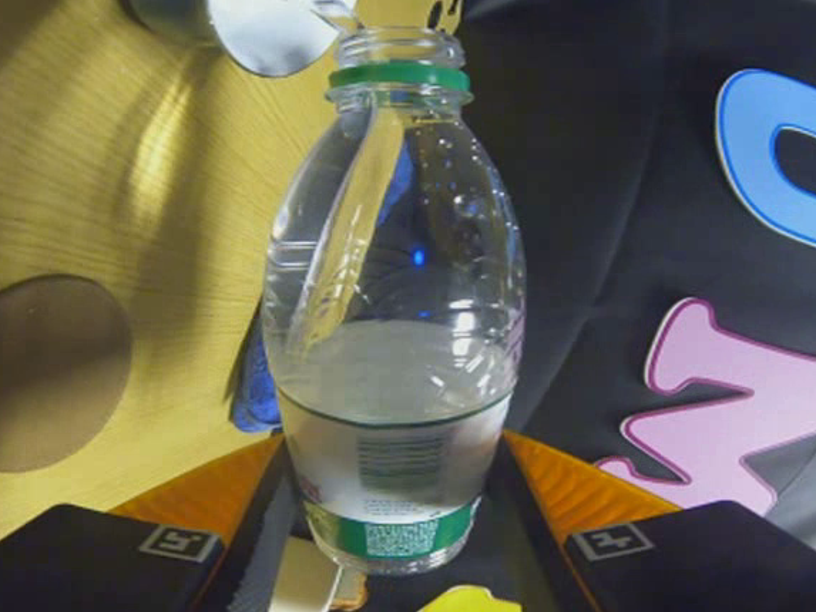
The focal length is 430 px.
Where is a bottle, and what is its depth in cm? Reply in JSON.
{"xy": [393, 271], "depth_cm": 9.0}
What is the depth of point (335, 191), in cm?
9.0
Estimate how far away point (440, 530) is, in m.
0.12
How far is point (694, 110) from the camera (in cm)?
37.5
